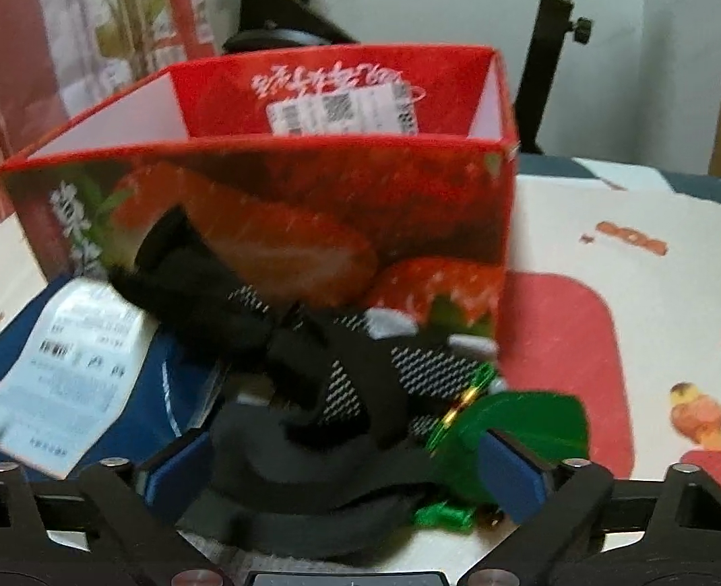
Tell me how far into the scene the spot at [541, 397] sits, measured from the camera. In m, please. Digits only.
0.185
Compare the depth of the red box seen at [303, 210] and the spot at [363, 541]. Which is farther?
red box seen at [303, 210]
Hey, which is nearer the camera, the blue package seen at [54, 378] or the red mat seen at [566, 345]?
blue package
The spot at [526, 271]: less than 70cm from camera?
Yes.
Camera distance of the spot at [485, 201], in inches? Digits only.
7.8
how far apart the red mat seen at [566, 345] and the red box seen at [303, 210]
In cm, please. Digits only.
16.2
